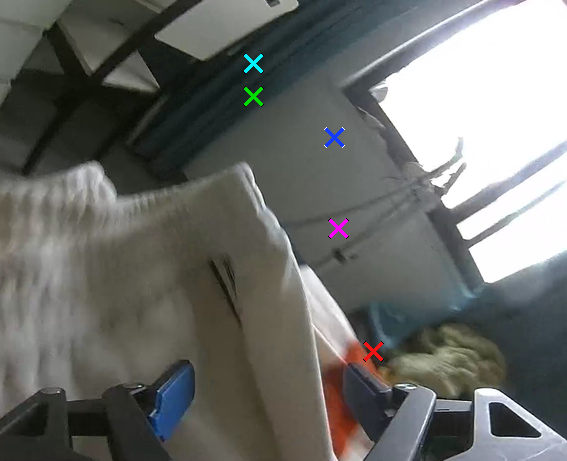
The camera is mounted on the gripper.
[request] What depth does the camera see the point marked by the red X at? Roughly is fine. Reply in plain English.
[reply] I'd estimate 125 cm.
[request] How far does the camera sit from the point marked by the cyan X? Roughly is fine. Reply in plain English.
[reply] Estimated at 148 cm.
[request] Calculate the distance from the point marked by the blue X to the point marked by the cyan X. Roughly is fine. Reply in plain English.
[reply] Approximately 47 cm.
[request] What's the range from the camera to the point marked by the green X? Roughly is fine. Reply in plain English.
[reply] 155 cm or so.
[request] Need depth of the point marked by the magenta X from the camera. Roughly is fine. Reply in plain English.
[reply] Around 152 cm.
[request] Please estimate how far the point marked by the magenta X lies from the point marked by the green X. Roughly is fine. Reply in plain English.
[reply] Somewhere around 68 cm.
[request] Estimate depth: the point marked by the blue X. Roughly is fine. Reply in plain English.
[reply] Its depth is about 157 cm.
